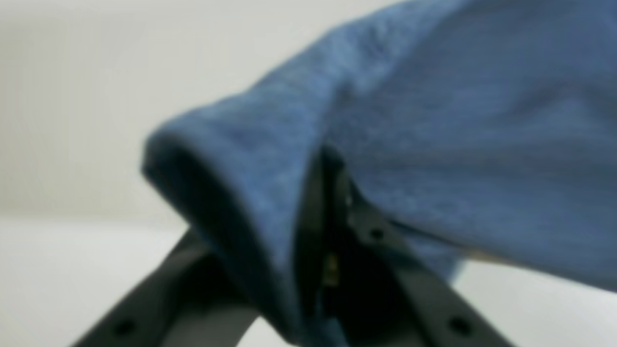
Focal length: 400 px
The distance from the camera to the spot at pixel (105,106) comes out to 21.3 centimeters.
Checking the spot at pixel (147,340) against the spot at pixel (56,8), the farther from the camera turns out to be the spot at pixel (56,8).
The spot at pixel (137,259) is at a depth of 21.0 centimeters.
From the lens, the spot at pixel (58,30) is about 21.3 centimeters away.
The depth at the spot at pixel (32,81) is 21.1 centimeters.
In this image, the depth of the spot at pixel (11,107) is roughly 21.0 centimeters.
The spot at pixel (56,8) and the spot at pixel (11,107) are 5.8 centimeters apart.
